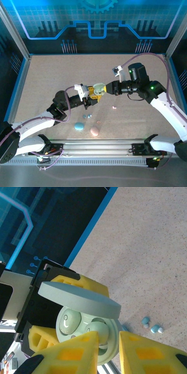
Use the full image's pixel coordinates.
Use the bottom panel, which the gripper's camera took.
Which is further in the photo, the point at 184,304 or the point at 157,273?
the point at 157,273

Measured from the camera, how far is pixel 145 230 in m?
0.476

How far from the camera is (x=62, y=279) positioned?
0.473 ft

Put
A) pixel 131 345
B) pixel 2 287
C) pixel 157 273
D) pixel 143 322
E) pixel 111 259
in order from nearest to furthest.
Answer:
pixel 131 345, pixel 2 287, pixel 143 322, pixel 157 273, pixel 111 259

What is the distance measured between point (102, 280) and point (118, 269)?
0.072 metres

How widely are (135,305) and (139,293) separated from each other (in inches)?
1.45

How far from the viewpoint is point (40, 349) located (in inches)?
5.34

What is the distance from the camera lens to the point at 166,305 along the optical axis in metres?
0.353

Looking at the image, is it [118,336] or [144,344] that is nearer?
[144,344]

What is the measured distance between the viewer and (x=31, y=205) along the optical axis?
0.621 meters

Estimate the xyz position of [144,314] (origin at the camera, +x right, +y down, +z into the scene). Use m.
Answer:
(0.133, 0.089, 0.386)

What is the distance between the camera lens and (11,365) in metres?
0.717

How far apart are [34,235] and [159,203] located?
510 millimetres

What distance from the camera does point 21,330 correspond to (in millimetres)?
160

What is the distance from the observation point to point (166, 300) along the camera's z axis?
358 millimetres

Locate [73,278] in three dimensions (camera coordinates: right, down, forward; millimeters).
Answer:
(-17, -2, 139)

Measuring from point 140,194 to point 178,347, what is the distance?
20.65 inches
